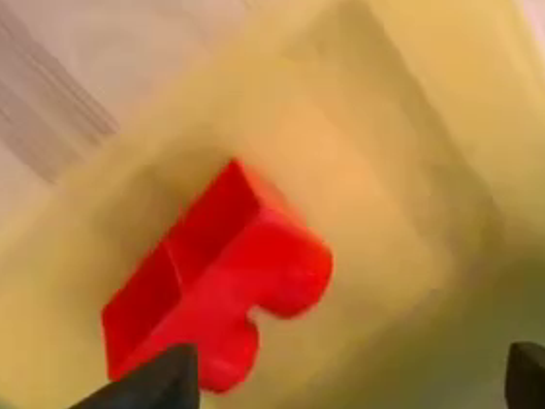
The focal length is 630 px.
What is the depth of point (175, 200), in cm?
18.2
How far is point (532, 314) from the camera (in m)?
0.195
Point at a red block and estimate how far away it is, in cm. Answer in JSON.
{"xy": [220, 276], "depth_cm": 15.3}
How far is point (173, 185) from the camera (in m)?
0.180
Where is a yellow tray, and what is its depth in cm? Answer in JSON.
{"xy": [501, 169], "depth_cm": 18.4}
